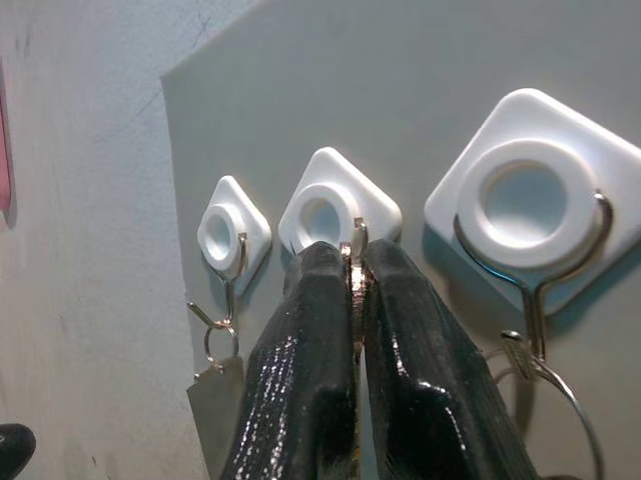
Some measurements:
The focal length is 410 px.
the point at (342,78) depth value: 0.13 meters
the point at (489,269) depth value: 0.10 meters
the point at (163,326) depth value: 0.25 meters
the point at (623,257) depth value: 0.08 meters
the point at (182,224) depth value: 0.22 meters
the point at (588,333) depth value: 0.09 meters
